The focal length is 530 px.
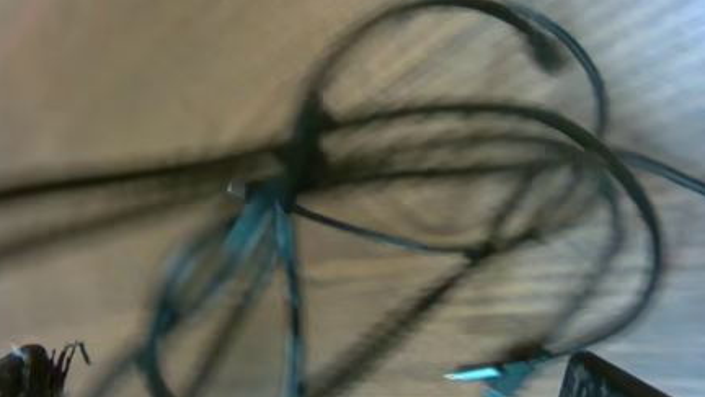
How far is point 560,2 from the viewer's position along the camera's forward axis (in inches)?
9.47

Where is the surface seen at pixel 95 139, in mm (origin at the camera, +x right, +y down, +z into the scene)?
(-254, -58, 504)

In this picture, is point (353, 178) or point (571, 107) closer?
point (571, 107)

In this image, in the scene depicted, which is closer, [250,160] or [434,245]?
[434,245]

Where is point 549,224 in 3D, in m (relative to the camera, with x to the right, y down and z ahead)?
(0.094, 0.012, 0.260)

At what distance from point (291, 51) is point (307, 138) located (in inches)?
2.24

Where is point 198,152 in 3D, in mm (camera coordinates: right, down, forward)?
(-122, -36, 410)

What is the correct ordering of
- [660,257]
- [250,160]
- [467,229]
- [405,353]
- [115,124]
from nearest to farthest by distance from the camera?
[660,257]
[467,229]
[405,353]
[250,160]
[115,124]

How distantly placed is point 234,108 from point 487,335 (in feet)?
0.745

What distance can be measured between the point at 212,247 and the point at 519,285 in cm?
24.2

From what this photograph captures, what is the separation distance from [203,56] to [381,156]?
17.2 cm

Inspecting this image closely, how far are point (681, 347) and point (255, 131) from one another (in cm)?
27.1

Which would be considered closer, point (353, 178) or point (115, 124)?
point (353, 178)

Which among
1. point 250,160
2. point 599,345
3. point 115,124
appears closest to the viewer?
point 599,345

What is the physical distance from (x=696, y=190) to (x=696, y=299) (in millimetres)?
46

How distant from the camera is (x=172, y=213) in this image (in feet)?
1.457

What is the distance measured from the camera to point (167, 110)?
42.5 cm

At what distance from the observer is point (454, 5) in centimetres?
27.0

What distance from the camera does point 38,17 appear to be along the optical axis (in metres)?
0.539

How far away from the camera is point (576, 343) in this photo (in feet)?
0.859

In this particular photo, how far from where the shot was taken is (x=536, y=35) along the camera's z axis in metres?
0.249

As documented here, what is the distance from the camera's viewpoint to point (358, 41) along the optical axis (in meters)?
0.307

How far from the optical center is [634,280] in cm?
24.3
